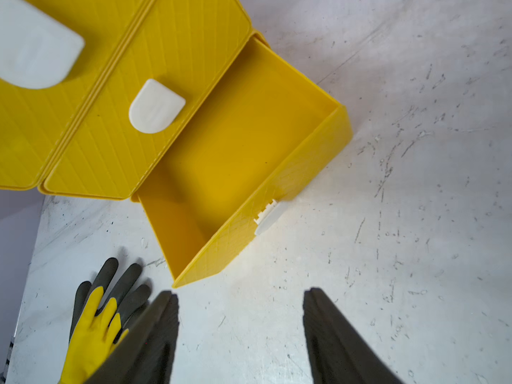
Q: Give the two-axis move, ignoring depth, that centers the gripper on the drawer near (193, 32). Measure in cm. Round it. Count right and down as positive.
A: (-3, -9)
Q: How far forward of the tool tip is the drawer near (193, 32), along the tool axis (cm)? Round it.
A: 12
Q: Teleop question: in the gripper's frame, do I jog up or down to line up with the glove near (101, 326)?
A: down
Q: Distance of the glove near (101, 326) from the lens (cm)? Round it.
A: 30
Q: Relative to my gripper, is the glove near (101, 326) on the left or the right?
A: left
